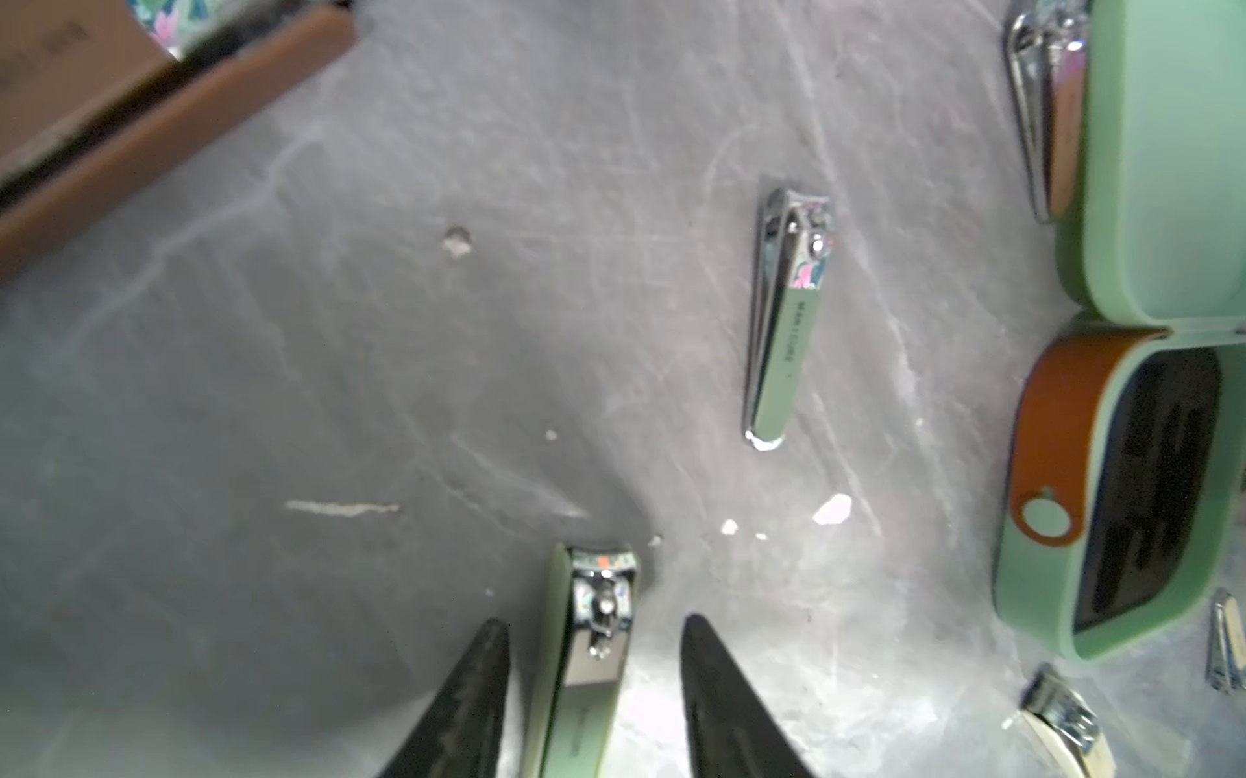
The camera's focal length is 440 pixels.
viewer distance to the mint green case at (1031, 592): 14.7 centimetres.
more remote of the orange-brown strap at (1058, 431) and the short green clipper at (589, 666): The orange-brown strap.
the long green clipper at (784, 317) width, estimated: 1.7 centimetres.
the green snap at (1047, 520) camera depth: 14.0 centimetres.
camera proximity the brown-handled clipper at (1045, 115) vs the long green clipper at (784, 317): The long green clipper.
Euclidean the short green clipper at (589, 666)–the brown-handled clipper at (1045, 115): 18.8 centimetres.
